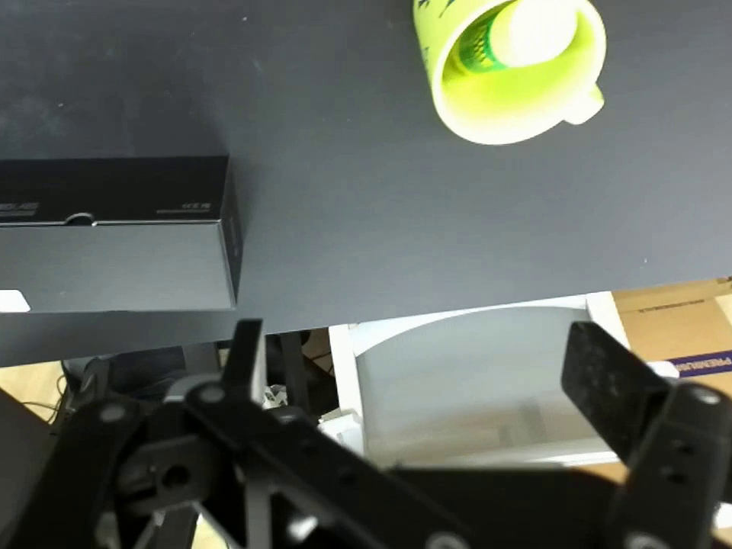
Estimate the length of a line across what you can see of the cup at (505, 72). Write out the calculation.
Actual size ≈ 9.2 cm
Edges: (426, 72), (600, 72)
Size in the image = 600 − 426 = 174 px
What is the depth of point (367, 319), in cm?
61.8
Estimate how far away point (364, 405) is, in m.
1.03
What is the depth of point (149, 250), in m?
0.42
